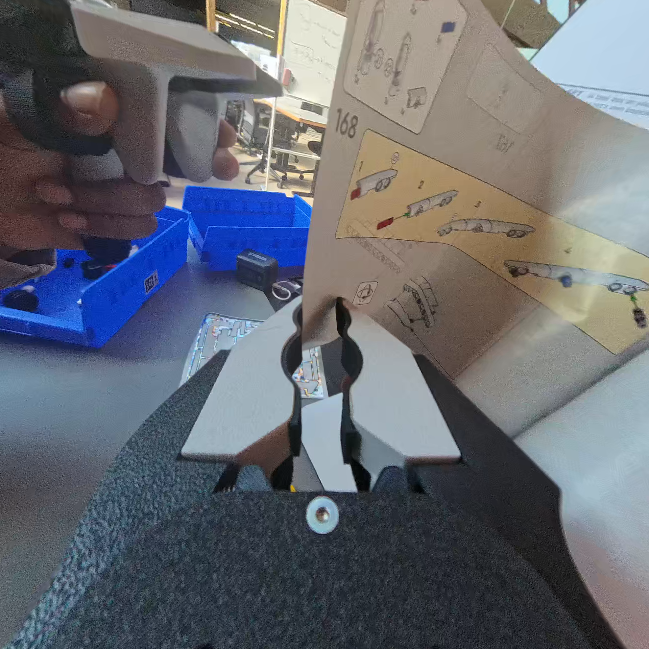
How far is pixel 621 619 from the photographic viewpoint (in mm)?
117

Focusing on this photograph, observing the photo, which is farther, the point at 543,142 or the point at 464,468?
the point at 543,142

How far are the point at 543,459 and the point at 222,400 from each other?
0.17 meters

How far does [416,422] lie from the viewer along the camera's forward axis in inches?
2.79

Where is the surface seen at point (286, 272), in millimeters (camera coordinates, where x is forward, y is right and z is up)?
(631, -87, 120)

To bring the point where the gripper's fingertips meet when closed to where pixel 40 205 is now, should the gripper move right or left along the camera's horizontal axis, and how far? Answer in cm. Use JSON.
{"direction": "left", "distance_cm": 16.2}

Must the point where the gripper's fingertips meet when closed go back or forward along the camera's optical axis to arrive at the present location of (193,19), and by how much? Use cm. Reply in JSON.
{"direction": "forward", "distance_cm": 413.7}

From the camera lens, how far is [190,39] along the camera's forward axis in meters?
0.10

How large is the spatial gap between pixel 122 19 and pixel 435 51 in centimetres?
11.5

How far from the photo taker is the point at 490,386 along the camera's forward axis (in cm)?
17.2

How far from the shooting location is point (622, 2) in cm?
18.6

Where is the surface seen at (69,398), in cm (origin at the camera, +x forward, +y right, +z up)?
(31.7, -29.6, -8.6)

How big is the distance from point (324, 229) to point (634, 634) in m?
0.21

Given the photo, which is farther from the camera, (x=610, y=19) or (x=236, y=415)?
(x=610, y=19)

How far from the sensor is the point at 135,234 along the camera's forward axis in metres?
0.18

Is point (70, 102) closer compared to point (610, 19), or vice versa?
point (70, 102)

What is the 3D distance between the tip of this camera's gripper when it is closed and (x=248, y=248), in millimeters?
452

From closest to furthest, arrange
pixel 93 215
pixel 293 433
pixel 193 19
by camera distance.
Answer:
pixel 293 433 → pixel 93 215 → pixel 193 19

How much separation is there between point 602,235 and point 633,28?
0.520 ft

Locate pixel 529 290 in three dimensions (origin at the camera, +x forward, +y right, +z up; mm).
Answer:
(164, 123, 20)

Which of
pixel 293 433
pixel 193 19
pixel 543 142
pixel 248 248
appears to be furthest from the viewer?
pixel 193 19

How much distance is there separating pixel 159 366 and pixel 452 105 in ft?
1.35

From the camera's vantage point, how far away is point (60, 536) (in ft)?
0.76

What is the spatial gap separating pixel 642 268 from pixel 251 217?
0.73 meters

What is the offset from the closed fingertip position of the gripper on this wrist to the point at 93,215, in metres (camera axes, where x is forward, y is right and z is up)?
(0.010, -0.138, 0.051)

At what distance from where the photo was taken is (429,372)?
0.09 m

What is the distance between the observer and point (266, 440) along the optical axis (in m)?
0.07
